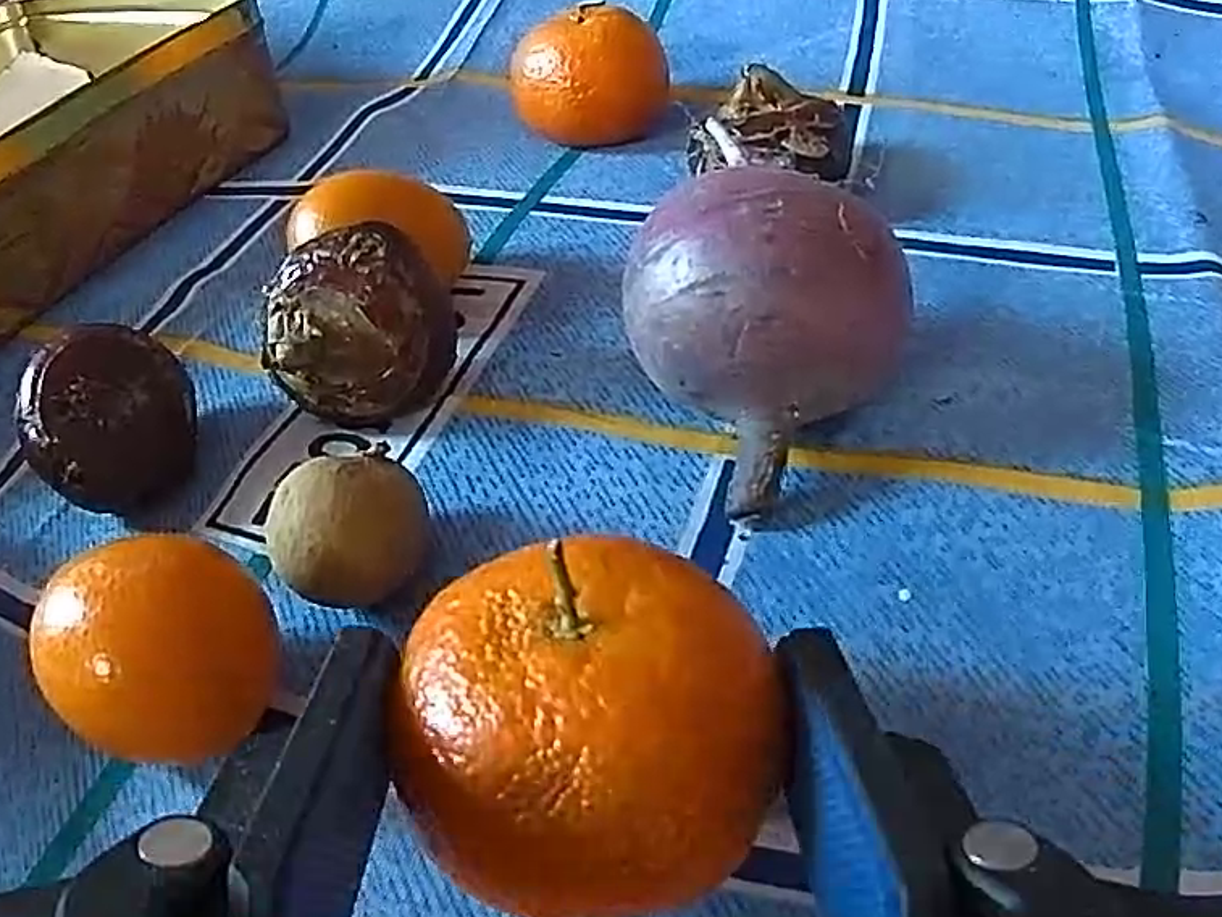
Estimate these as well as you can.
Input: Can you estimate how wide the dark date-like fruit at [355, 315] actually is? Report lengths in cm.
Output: 3.9
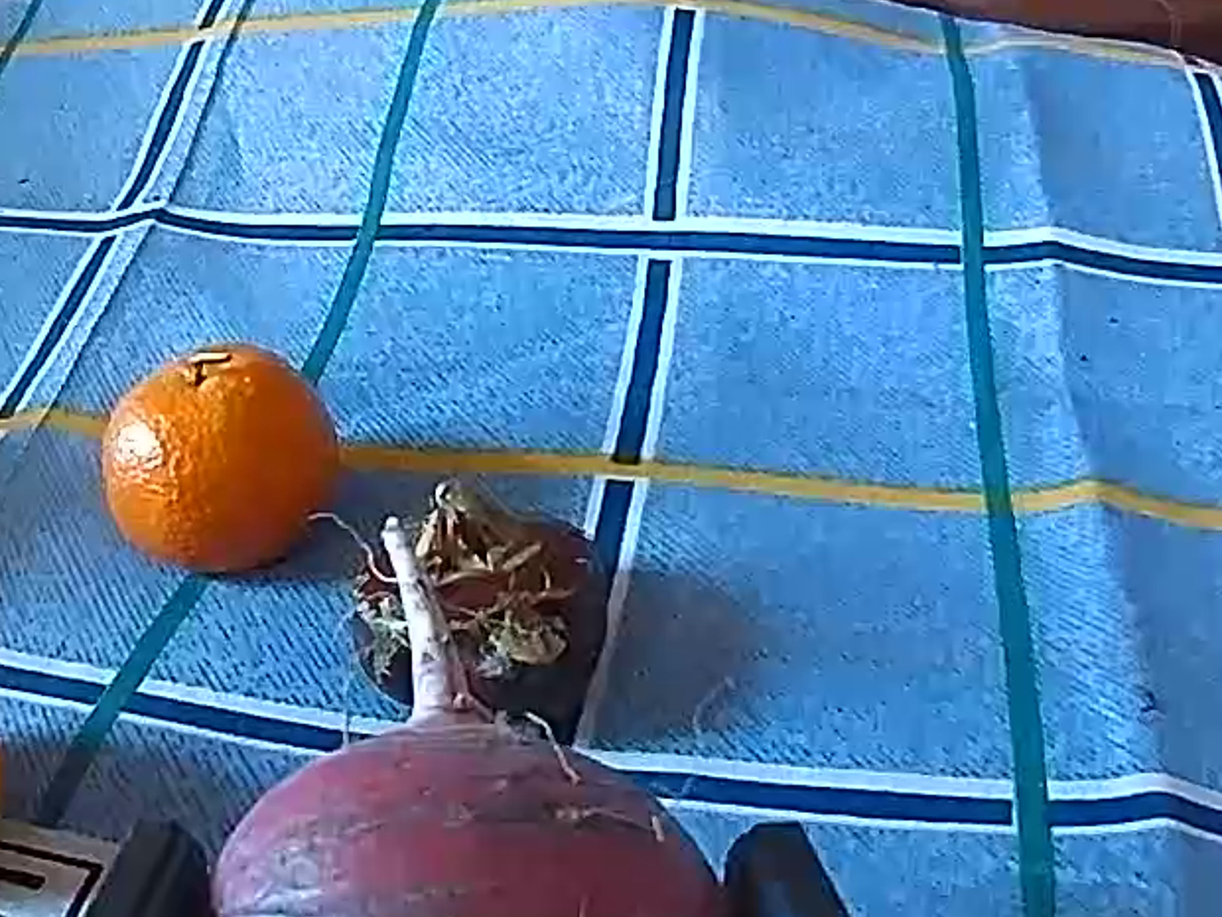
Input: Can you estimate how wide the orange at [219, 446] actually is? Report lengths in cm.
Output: 4.6
